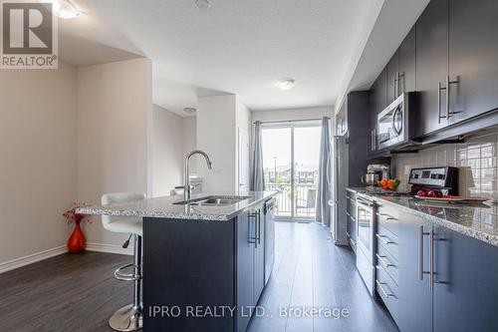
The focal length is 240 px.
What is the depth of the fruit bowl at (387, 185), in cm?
267.0
